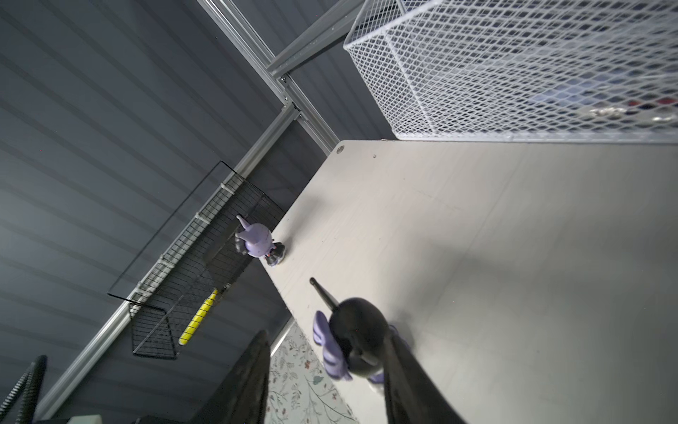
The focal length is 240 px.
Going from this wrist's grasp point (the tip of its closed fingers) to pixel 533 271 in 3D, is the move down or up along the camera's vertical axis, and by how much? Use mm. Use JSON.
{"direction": "up", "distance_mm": 20}

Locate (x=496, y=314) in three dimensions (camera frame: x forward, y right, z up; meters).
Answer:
(0.120, 0.086, -0.052)

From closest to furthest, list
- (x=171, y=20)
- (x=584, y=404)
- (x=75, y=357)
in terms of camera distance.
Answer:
(x=584, y=404) → (x=171, y=20) → (x=75, y=357)

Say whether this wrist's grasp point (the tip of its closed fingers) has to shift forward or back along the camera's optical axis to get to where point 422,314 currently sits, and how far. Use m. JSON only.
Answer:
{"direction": "forward", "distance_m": 0.050}

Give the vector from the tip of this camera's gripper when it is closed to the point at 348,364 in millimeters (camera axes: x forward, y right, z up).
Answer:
(18, 11, -20)

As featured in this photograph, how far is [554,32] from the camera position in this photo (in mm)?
112

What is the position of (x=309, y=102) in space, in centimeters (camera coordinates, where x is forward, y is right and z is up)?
(63.5, -4.6, 25.9)

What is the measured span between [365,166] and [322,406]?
0.51 metres

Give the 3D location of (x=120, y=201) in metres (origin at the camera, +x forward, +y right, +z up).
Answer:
(0.510, -0.442, 0.010)

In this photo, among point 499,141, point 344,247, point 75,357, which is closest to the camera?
point 499,141

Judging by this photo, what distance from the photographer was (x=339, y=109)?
1.864 feet

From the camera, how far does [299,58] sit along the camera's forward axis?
0.46m

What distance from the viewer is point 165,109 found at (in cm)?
51.5

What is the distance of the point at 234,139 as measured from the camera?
59.6 centimetres

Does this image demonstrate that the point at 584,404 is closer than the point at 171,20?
Yes

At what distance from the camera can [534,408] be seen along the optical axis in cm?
9.6

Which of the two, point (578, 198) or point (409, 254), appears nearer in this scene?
point (578, 198)

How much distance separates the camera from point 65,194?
0.47 meters

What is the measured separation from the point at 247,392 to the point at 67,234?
0.65 m

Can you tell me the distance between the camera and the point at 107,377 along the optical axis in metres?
0.57

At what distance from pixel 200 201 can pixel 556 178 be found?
63.0 centimetres

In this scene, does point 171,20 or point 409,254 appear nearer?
point 409,254

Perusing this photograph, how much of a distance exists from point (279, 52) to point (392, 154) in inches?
17.28

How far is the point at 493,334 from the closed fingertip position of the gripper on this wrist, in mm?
87

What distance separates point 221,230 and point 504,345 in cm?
61.1

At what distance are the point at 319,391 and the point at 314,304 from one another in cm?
45.2

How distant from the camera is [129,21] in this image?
0.46m
